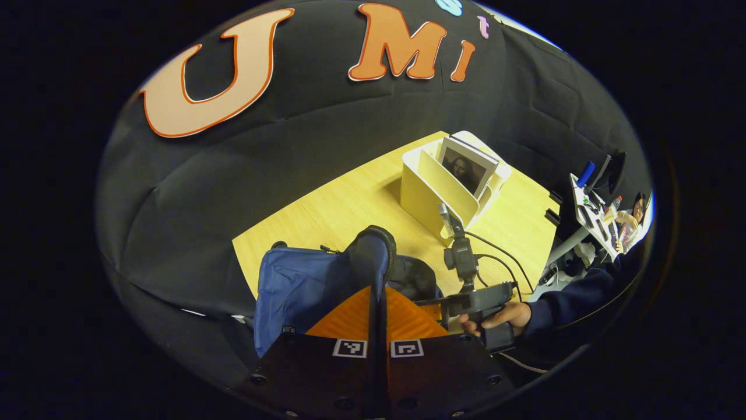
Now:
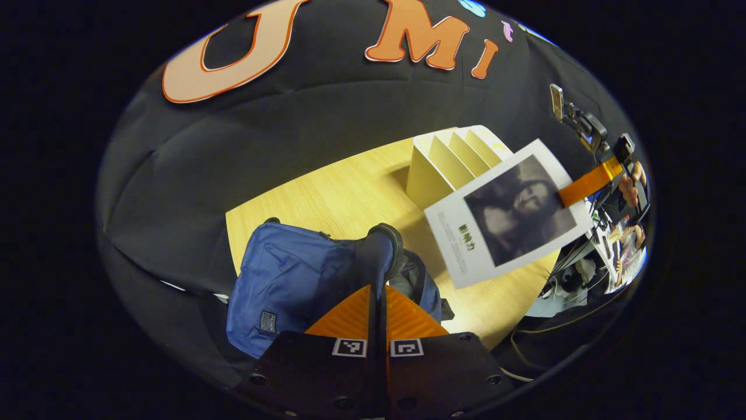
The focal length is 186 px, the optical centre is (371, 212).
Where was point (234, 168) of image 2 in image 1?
[236, 197]
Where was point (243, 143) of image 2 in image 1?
[242, 173]
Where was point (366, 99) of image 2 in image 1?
[353, 119]
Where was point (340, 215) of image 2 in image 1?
[341, 233]
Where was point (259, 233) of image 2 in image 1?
[268, 257]
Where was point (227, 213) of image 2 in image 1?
[234, 240]
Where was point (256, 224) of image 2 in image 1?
[264, 249]
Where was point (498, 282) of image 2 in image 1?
[497, 280]
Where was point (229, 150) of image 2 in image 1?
[229, 181]
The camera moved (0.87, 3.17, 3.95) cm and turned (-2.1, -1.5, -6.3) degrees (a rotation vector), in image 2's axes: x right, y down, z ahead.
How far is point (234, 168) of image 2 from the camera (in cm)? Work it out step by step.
Match in image 1: (236, 197)
Lens distortion: too large to triangulate
Depth by eye ≈ 39.7 cm
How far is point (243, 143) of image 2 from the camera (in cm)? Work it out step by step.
Match in image 1: (242, 173)
Lens distortion: too large to triangulate
Depth by eye ≈ 35.9 cm
